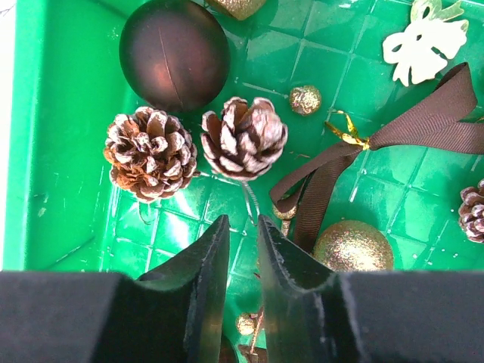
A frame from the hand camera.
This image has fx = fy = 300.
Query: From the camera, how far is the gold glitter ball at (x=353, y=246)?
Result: 13.8 cm
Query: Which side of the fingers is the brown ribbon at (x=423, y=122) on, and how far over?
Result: right 8.2 cm
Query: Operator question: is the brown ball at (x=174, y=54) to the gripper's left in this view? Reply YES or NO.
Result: YES
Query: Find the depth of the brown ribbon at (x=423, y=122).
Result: 13.2 cm
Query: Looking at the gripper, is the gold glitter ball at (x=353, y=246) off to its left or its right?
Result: right
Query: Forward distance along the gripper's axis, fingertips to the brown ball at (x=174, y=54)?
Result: 3.1 cm
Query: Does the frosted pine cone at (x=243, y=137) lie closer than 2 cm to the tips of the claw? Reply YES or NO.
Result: NO
